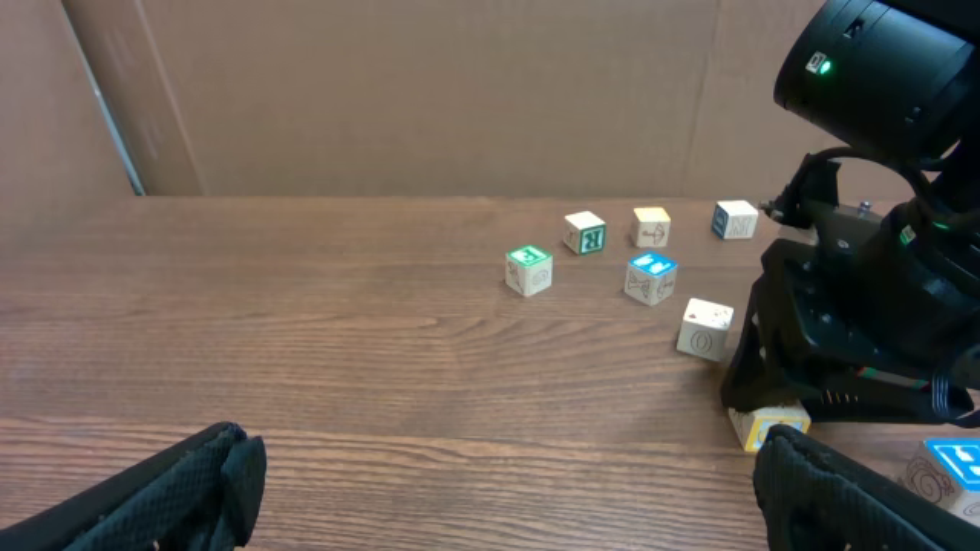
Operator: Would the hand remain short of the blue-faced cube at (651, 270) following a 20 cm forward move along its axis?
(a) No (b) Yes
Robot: (b)
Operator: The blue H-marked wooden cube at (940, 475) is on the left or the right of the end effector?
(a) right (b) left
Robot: (a)
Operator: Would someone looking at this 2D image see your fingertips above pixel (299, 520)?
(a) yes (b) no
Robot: (a)
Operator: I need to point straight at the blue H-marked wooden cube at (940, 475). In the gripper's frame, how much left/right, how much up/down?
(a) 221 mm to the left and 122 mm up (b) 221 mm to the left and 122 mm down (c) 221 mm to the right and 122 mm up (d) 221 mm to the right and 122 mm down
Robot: (d)
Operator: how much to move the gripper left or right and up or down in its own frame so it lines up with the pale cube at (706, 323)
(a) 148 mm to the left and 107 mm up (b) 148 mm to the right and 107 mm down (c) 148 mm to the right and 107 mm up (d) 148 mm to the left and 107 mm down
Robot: (b)
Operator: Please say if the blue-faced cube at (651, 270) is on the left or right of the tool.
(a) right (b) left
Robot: (a)
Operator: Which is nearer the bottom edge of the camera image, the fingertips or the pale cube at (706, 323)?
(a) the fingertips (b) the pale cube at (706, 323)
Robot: (a)
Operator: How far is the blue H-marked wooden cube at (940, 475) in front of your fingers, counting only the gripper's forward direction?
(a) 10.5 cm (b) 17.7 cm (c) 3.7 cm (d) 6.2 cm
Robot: (a)
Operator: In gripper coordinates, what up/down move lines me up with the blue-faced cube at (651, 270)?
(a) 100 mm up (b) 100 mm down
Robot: (b)
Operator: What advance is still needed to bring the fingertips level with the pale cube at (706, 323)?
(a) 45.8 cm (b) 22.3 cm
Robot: (b)
